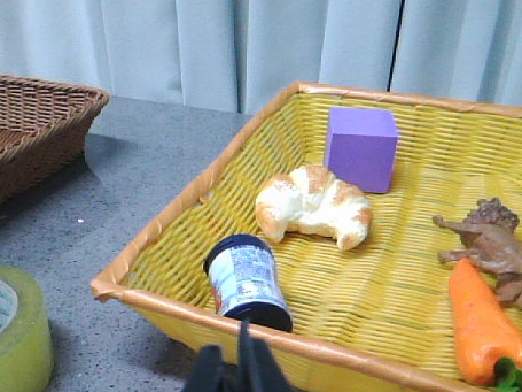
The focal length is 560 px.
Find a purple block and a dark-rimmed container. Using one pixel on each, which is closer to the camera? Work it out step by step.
Purple block: at (363, 148), depth ≈ 51.4 cm
Dark-rimmed container: at (246, 283), depth ≈ 34.6 cm
Comparison: 34.6 < 51.4
Closer: dark-rimmed container
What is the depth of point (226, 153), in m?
0.50
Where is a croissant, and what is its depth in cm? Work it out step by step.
Pixel: (311, 205)
Opposite edges: (256, 197), (371, 214)
Apparent span = √((371 - 256)² + (214 - 197)²) = 116 px
Real span ≈ 9.4 cm
Depth = focal length × real span / apparent span = 560 × 9.4 / 116 = 45.4 cm
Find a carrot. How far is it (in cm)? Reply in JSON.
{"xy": [481, 320], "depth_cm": 33.7}
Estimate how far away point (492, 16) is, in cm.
63.1
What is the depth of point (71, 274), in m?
0.45
